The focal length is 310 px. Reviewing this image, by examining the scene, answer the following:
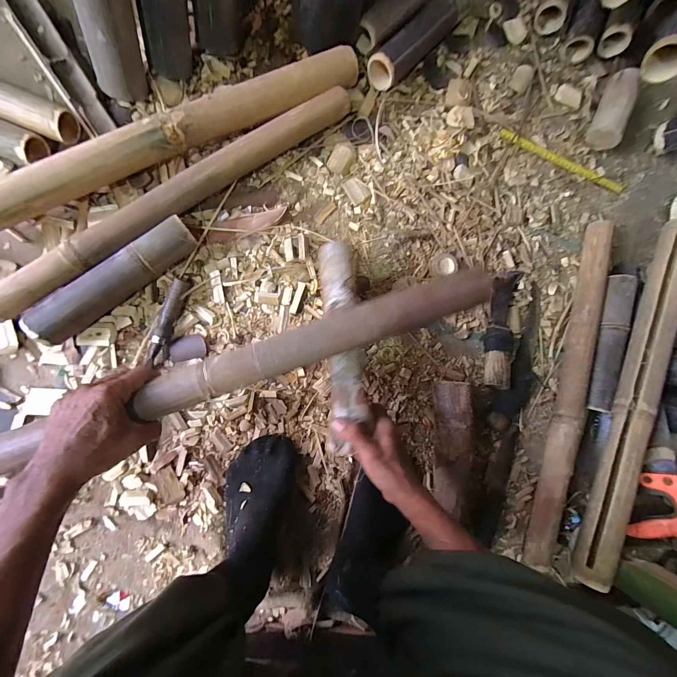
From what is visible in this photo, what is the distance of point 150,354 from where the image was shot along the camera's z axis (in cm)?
51.4

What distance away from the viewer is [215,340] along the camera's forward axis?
1.724 feet

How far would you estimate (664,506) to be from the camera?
0.508 meters

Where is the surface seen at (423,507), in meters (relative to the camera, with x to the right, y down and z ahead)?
(0.102, 0.204, 0.368)

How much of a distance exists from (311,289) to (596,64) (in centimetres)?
79.2

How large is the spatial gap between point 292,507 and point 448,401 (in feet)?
1.029

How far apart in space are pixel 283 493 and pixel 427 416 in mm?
284

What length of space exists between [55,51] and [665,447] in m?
1.195

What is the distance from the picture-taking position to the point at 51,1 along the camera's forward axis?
1.800 feet

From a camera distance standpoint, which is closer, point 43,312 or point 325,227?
point 43,312

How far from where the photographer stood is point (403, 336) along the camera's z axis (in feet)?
1.905

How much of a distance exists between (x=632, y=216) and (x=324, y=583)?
3.080 feet

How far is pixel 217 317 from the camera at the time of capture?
1.739 ft

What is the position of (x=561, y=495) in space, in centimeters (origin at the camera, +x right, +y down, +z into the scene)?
(39.4, 27.8, 54.1)

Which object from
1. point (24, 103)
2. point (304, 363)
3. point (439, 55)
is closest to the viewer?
point (304, 363)

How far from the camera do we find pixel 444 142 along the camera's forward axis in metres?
0.610

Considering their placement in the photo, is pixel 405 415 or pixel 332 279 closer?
pixel 332 279

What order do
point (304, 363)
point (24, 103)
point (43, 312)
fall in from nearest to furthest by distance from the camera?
1. point (304, 363)
2. point (43, 312)
3. point (24, 103)

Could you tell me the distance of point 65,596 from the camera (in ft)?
1.495

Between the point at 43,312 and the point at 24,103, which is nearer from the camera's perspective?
the point at 43,312

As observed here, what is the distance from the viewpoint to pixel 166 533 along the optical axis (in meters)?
0.488

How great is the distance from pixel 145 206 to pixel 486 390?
647 mm

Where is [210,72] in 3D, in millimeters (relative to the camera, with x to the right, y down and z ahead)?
(-227, -468, 568)
